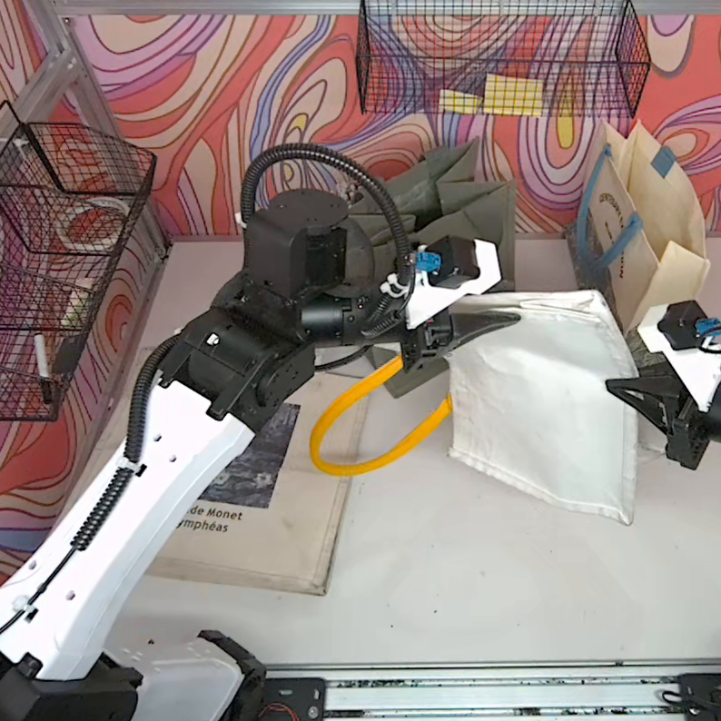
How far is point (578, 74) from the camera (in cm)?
103.7
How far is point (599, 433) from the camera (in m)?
0.684
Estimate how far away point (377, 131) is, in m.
1.100
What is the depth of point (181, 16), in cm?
95.1
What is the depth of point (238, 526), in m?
0.866
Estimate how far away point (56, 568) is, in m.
0.394
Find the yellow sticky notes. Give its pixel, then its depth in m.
(498, 90), 0.927 m
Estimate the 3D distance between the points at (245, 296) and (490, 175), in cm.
75.6
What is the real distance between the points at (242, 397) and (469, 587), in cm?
54.6
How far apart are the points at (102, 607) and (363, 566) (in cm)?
50.6
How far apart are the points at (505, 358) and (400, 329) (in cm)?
20.9
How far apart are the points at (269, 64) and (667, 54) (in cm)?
60.3
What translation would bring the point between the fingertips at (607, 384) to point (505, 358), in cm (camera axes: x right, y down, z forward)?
-9.5, -2.1, 5.6
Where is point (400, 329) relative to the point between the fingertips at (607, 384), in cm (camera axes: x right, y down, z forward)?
-19.4, -6.0, -12.4
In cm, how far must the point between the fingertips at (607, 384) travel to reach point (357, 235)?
30.7
